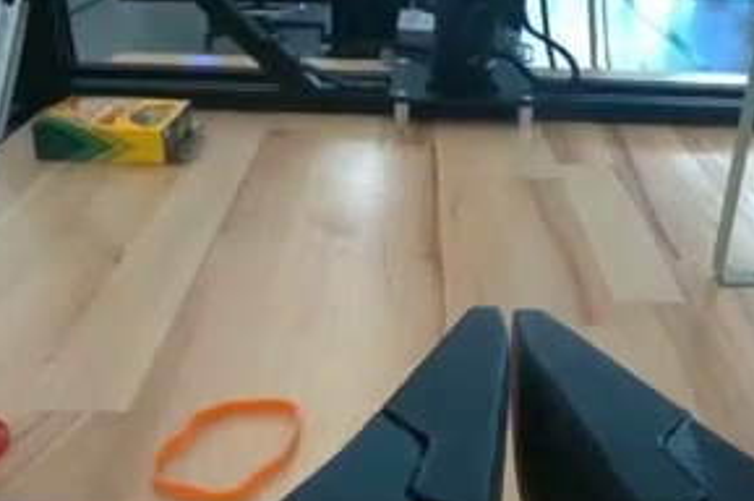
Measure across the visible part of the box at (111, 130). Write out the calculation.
Actual size ≈ 11.5 cm
Endpoints: (32, 130), (194, 130)
Apparent size = 194 - 32 = 162 px
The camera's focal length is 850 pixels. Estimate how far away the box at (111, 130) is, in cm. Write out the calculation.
Distance from the camera = focal length · actual size / apparent size = 850 · 11.5 / 162 = 60.3 cm
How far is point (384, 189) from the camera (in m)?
0.59
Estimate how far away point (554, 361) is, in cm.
8.7
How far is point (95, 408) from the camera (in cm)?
36.3
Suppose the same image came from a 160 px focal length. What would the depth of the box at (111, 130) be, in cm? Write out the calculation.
Distance from the camera = focal length · actual size / apparent size = 160 · 11.5 / 162 = 11.4 cm
